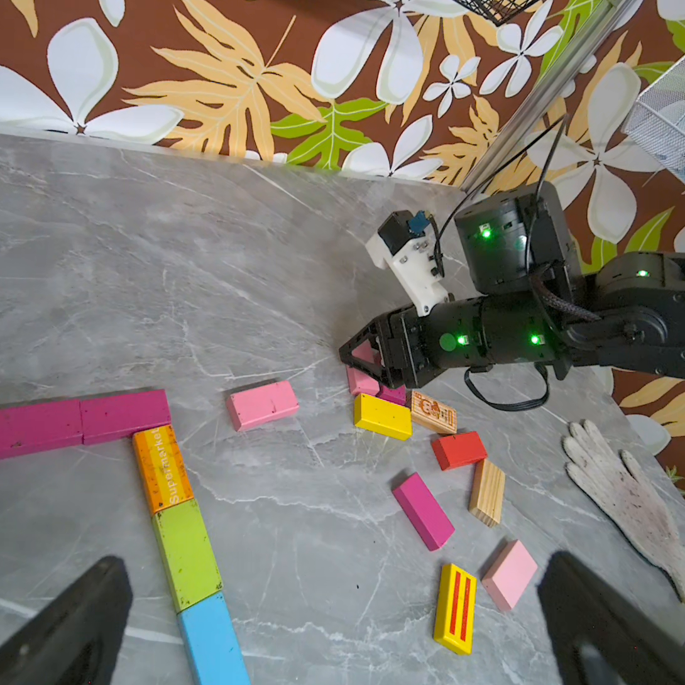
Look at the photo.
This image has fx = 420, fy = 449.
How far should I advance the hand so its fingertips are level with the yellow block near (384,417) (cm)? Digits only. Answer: 29.0
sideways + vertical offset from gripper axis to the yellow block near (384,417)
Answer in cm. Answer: right by 5.2 / down by 17.2
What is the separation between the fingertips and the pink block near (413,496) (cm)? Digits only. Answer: 32.3
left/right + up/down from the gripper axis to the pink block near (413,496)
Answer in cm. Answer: right by 7.6 / down by 21.3
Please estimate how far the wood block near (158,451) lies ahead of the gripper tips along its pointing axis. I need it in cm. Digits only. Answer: 18.4
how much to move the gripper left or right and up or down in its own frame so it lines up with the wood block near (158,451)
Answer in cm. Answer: left by 13.1 / down by 12.3
